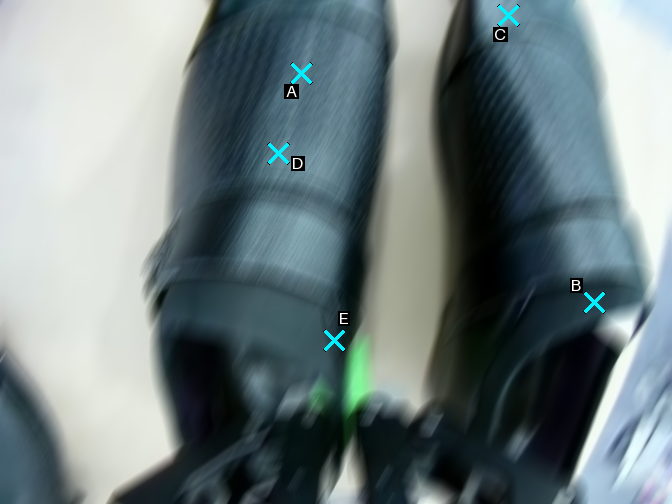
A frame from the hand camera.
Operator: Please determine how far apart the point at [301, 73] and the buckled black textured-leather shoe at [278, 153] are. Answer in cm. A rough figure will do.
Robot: That's roughly 3 centimeters.
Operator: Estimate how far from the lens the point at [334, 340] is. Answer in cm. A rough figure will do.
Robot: It's roughly 11 centimeters from the lens.
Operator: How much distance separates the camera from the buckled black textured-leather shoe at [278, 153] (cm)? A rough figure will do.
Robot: I'd say 11 centimeters.
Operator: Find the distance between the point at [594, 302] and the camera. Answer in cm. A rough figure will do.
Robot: Depth: 10 centimeters.
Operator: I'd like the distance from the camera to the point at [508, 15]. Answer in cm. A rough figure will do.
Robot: 13 centimeters.
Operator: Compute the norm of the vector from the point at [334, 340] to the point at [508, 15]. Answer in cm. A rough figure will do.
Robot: It comes to 14 centimeters.
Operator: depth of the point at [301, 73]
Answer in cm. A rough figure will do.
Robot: Its depth is about 12 centimeters.
